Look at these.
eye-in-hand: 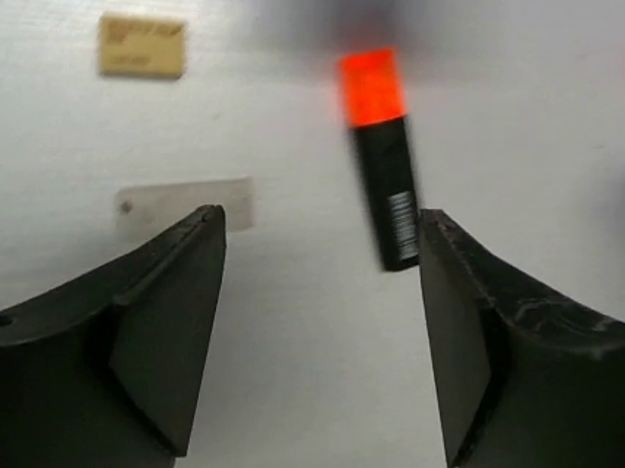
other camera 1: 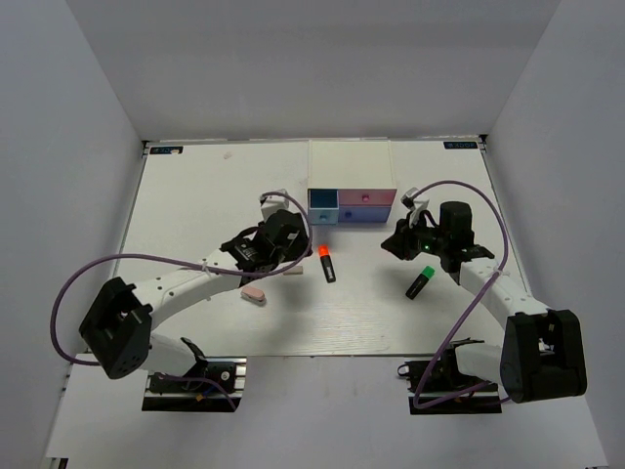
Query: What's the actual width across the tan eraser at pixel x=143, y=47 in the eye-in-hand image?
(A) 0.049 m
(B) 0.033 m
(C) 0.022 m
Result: B
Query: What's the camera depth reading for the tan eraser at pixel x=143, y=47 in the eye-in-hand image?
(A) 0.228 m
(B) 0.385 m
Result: A
